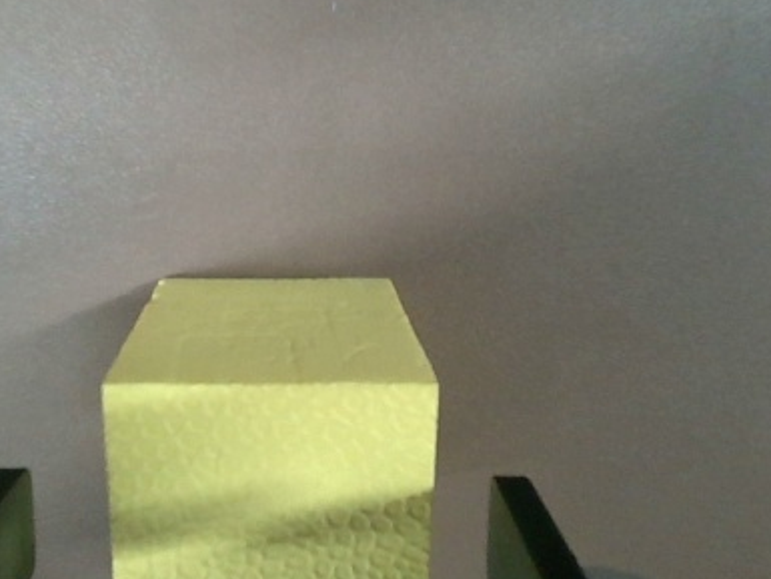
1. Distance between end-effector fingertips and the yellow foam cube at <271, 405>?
approximately 3.9 centimeters
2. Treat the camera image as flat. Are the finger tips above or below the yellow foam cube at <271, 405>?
below
